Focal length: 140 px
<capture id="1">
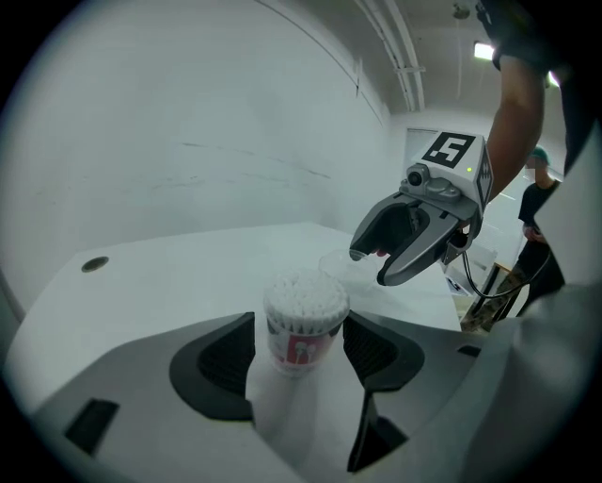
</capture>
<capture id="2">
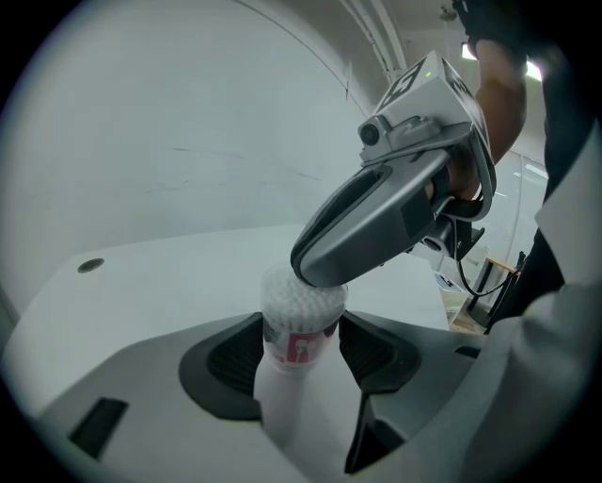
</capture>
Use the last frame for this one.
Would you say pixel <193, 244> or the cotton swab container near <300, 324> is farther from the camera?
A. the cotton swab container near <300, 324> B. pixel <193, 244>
B. pixel <193, 244>
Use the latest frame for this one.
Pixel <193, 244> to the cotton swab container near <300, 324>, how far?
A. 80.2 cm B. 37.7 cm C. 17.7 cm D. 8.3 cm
B. 37.7 cm
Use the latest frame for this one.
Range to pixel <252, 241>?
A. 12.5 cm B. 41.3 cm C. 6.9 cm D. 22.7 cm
B. 41.3 cm
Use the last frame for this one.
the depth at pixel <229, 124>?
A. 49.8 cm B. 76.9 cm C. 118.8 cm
A. 49.8 cm
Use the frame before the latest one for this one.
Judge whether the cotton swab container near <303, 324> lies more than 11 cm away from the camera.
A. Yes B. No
B. No
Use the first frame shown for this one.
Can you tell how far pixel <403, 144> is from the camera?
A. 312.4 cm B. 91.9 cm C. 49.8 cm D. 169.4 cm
D. 169.4 cm
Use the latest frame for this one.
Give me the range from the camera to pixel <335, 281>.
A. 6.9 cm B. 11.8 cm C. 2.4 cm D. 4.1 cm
A. 6.9 cm
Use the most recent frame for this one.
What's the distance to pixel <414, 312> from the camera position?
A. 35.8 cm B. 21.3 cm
B. 21.3 cm
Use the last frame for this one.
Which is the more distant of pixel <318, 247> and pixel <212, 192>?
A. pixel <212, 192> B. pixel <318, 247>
A. pixel <212, 192>
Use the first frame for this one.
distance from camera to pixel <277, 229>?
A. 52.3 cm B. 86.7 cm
A. 52.3 cm
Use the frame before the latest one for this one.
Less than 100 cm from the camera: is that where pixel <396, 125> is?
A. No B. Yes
A. No
